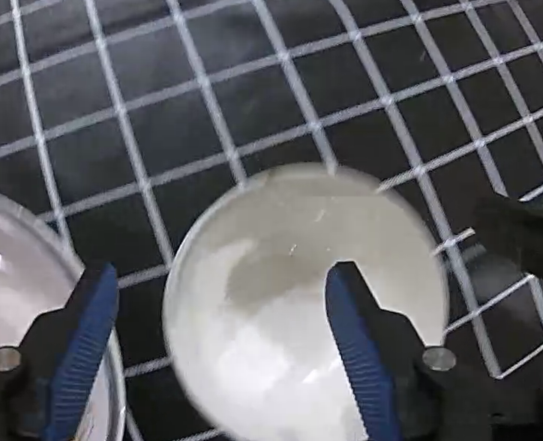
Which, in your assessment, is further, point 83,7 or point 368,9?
point 368,9

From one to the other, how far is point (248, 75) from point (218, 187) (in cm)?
7.0

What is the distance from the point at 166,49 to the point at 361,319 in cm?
21.9

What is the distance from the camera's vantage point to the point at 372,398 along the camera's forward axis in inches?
3.48

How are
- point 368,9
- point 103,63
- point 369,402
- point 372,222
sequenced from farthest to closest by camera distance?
point 368,9 > point 103,63 > point 372,222 > point 369,402

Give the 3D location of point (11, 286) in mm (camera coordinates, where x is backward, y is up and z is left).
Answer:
(-202, -37, 128)

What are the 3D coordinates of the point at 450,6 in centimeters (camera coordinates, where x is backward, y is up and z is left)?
(-29.3, 15.0, -13.6)

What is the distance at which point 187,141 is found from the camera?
0.252 meters

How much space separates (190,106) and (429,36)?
0.170 m

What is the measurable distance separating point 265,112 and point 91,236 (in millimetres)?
121

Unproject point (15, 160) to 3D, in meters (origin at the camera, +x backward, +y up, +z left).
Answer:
(-0.236, 0.031, 0.148)

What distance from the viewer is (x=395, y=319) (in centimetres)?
9.9

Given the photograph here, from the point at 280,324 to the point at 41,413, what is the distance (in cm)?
15.7

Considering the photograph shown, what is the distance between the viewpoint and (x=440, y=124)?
0.904 feet

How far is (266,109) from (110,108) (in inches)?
3.59

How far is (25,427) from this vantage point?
2.59 inches

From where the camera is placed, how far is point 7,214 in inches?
7.23

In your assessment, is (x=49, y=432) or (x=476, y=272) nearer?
(x=49, y=432)

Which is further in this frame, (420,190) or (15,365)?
(420,190)

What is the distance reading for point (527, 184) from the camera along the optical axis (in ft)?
0.914

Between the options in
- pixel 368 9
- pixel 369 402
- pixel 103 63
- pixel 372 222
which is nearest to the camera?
pixel 369 402

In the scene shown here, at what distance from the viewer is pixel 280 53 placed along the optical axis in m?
0.268

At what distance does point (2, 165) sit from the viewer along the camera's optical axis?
23.5 cm
